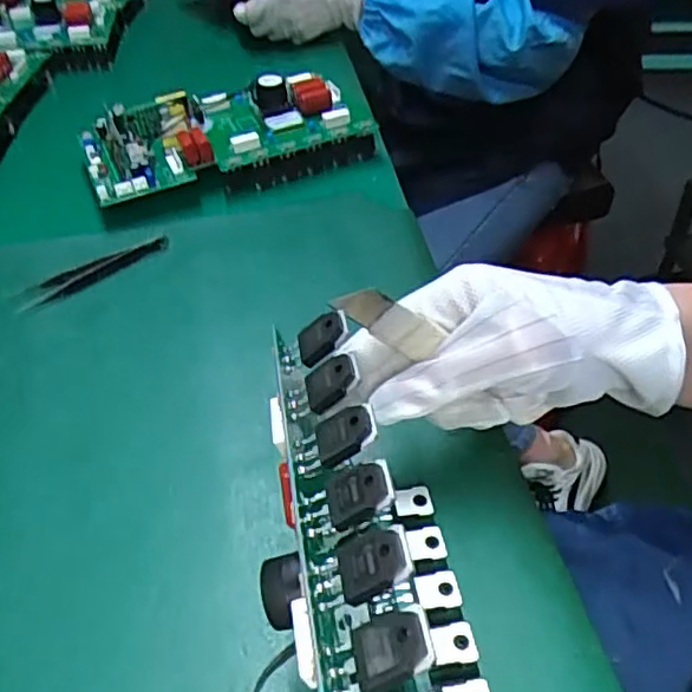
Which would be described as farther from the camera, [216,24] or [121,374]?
[216,24]

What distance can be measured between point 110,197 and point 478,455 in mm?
336

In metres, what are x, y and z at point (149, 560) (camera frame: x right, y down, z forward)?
(-0.090, 0.099, 0.324)

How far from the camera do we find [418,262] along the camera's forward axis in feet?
1.60

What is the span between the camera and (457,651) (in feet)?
0.91

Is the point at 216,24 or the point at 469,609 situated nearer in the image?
the point at 469,609

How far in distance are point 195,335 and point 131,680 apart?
0.20m

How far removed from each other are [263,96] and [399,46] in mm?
239

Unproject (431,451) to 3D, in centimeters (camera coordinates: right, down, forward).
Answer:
(4.3, 5.3, 35.5)

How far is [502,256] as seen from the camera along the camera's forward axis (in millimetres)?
989

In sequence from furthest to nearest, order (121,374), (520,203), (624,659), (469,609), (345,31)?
(520,203)
(345,31)
(121,374)
(624,659)
(469,609)

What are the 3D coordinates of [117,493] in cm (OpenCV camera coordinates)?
(-11.4, 7.4, 35.2)

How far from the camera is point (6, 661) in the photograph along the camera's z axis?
0.949ft

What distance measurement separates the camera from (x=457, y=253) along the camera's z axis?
92.5 cm

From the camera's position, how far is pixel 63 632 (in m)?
0.30

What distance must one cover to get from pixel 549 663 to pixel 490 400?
0.352ft

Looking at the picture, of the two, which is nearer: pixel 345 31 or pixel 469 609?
pixel 469 609

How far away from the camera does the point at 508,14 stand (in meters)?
0.73

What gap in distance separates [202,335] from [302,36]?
47.6 cm

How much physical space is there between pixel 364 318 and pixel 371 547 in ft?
0.41

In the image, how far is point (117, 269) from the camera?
48.3 cm

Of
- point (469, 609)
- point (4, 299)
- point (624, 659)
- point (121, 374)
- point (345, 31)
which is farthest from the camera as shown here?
point (345, 31)

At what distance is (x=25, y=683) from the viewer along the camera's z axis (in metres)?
0.28
